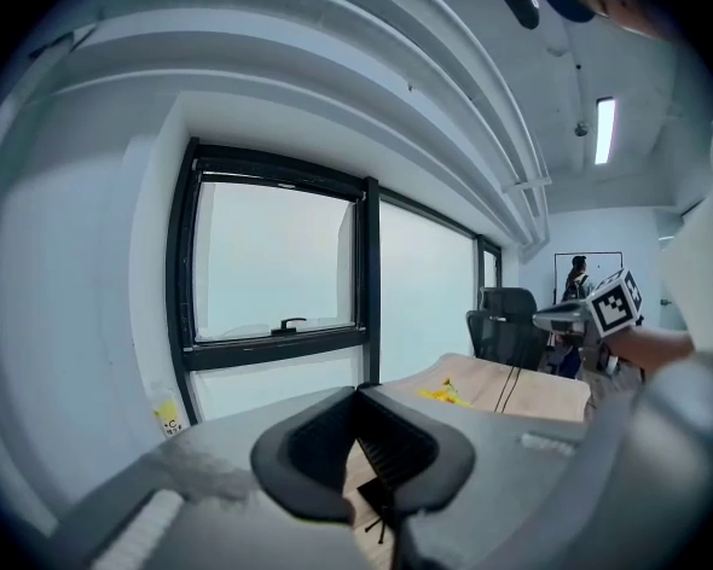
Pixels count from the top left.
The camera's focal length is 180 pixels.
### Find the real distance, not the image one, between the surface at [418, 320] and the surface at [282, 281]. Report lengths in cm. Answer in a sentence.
The distance is about 100.2 cm.

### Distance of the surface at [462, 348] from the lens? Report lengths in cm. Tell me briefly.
Approximately 177.6 cm.

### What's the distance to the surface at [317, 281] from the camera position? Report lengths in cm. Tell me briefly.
Maybe 91.4 cm.

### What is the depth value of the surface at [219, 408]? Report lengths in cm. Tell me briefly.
59.8 cm, roughly.

